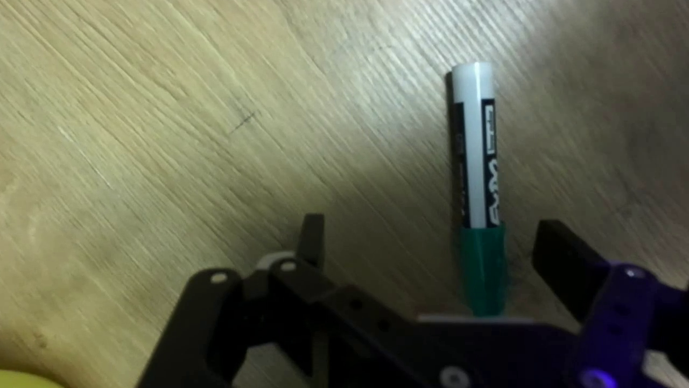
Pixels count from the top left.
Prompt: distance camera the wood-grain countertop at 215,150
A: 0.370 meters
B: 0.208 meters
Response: B

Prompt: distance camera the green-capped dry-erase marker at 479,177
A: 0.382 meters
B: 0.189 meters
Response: B

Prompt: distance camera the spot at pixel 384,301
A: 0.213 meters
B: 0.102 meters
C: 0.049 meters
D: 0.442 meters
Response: A

